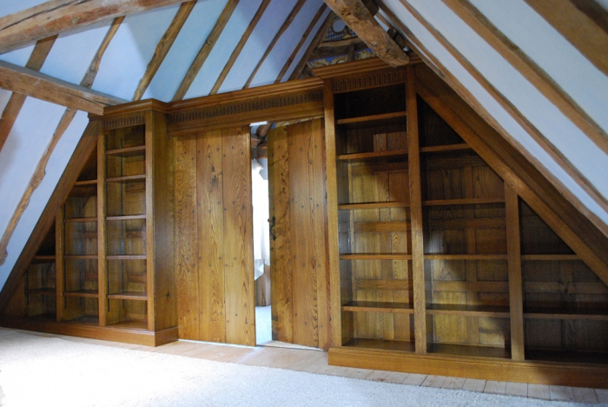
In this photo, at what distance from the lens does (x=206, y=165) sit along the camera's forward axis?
428cm

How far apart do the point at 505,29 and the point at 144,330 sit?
398 centimetres

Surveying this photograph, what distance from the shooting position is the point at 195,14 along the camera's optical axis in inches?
160

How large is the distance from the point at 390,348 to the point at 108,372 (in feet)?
6.80

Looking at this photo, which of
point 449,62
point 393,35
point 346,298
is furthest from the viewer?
point 346,298

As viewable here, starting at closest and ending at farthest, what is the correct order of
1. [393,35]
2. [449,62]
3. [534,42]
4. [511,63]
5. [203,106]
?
1. [534,42]
2. [511,63]
3. [449,62]
4. [393,35]
5. [203,106]

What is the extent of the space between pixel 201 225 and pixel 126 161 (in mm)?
1215

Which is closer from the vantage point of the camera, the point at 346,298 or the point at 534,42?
the point at 534,42

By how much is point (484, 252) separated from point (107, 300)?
3.49 meters

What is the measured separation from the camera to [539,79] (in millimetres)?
1154

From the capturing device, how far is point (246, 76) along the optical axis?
523 centimetres

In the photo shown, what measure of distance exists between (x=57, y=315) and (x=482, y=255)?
419 centimetres

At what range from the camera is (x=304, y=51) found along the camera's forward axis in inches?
240

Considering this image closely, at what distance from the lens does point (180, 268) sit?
14.3 ft

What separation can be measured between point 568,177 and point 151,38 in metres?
3.44

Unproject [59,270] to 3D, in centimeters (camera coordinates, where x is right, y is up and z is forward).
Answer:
(-254, -70, 475)

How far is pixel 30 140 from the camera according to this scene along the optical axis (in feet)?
13.5

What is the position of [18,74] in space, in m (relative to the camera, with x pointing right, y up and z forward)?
(-2.19, 0.99, 3.52)

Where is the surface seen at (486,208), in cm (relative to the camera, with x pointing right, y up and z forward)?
(132, -3, 330)

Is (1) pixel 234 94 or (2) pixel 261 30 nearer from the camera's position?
(1) pixel 234 94

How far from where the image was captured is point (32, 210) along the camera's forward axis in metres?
4.72

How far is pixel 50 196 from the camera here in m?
4.77

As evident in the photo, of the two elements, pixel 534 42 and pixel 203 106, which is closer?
pixel 534 42
